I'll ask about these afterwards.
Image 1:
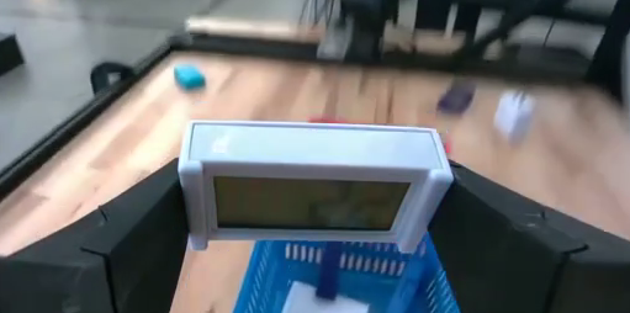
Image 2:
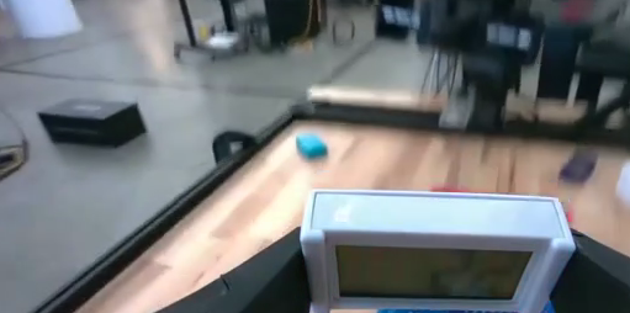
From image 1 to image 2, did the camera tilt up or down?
up
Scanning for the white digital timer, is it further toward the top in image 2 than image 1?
no
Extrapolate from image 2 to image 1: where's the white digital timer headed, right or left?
left
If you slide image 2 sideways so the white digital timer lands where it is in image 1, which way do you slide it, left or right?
left
